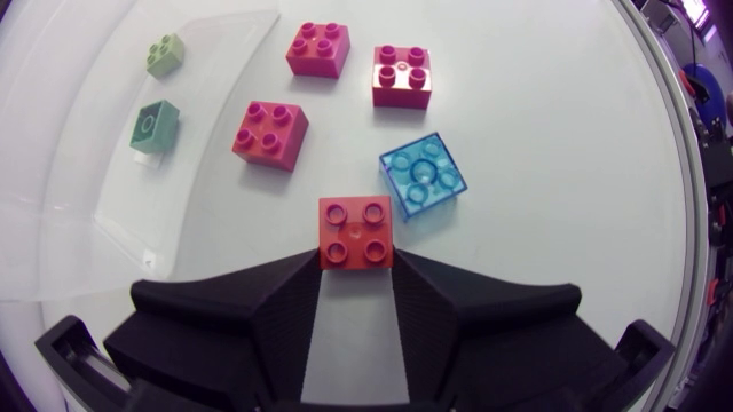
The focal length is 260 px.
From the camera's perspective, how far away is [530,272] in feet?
0.37

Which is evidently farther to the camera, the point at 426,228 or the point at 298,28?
the point at 298,28

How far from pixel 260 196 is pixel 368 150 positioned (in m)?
0.07

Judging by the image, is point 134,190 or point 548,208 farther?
point 134,190

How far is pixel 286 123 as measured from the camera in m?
0.13

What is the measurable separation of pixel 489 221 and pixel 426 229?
3.5cm

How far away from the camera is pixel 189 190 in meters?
0.14

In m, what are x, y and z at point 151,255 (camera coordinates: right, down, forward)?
(-0.144, 0.049, 0.137)

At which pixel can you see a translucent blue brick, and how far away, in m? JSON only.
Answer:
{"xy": [426, 173], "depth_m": 0.115}

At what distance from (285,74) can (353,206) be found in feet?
0.35

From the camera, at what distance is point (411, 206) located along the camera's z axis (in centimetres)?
11.2

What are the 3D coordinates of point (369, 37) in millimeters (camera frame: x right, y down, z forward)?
(10, -105, 161)

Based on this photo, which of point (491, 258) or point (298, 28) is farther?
point (298, 28)

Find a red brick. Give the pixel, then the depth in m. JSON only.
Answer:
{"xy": [356, 232], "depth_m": 0.106}

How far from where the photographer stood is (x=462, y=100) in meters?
0.14

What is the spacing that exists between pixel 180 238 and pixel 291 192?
8.4 centimetres

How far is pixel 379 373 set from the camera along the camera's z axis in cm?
10.9

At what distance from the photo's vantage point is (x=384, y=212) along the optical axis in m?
0.11

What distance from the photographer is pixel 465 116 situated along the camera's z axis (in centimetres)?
13.9
